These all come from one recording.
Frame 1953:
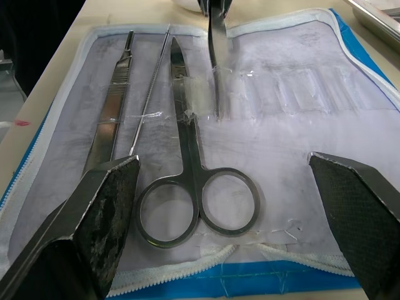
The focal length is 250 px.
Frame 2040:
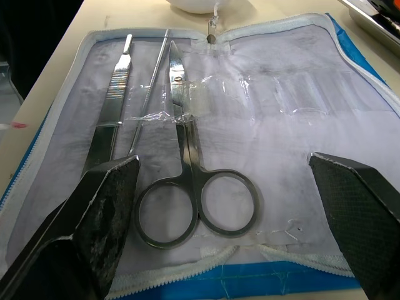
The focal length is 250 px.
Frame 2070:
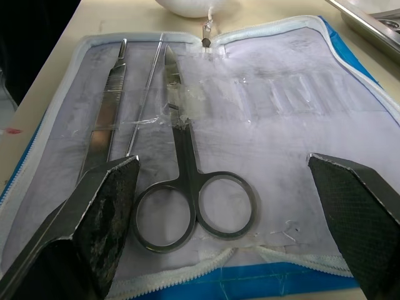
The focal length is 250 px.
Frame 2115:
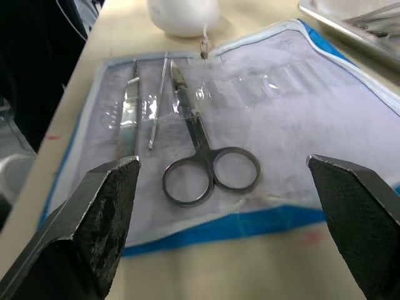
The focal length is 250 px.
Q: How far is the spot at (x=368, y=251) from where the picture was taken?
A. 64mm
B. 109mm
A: A
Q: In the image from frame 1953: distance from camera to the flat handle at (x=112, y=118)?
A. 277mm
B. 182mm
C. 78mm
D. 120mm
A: D
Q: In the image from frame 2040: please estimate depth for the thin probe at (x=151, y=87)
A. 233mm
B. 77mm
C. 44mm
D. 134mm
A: D
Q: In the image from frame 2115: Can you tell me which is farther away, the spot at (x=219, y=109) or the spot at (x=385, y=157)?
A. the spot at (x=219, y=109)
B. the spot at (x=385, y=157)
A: A
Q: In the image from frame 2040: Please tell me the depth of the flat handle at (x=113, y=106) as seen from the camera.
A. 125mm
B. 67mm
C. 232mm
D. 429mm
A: A
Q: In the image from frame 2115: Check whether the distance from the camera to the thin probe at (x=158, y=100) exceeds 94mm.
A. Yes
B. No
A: A
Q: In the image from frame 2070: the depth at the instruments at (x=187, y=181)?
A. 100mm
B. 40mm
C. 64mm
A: A
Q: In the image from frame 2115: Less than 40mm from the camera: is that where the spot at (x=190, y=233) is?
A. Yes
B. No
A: B
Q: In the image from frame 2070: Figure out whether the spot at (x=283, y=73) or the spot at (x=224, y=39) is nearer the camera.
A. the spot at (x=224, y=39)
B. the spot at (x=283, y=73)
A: B
